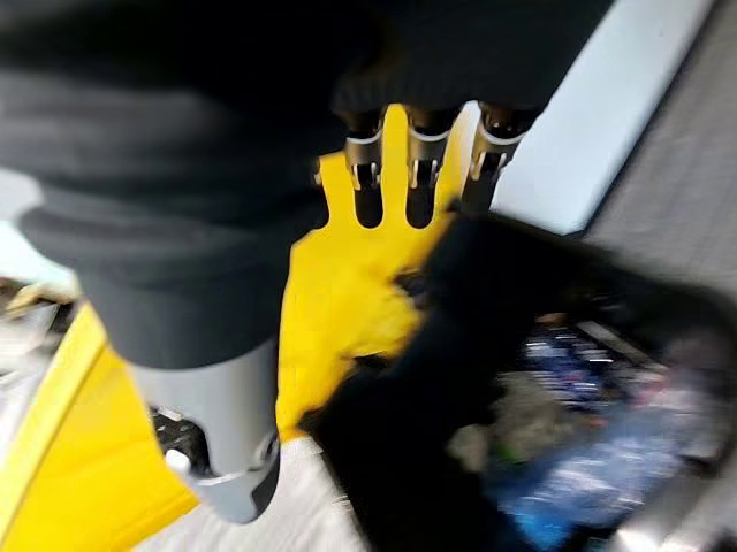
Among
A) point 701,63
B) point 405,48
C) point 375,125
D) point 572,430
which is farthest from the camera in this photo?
point 701,63

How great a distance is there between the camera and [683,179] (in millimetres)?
577

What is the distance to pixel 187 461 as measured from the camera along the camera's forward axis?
81mm

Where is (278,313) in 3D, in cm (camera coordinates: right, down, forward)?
(-1.6, 0.4, 8.0)

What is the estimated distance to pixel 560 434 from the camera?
0.436 m

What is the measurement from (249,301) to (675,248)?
70.7 cm

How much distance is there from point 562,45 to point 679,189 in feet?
2.359

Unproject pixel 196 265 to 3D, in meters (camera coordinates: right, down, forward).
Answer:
(-0.026, -0.005, 0.062)

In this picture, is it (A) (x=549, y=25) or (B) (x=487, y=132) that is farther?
(B) (x=487, y=132)

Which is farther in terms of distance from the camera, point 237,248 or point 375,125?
point 375,125

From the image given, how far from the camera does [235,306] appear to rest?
70 mm

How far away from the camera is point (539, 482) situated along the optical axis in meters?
0.433

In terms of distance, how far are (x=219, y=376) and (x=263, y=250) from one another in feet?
0.099

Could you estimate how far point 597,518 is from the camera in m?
0.383

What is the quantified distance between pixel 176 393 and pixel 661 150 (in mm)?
822

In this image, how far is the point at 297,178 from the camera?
2.48 inches

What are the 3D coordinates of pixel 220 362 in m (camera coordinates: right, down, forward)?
(-0.027, 0.015, 0.076)

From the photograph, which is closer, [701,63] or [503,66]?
[503,66]

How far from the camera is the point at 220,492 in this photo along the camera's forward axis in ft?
0.290

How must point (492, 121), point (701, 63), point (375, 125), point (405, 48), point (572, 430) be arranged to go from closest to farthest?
point (405, 48)
point (492, 121)
point (375, 125)
point (572, 430)
point (701, 63)

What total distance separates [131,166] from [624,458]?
1.645ft

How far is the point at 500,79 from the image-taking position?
0.067 meters
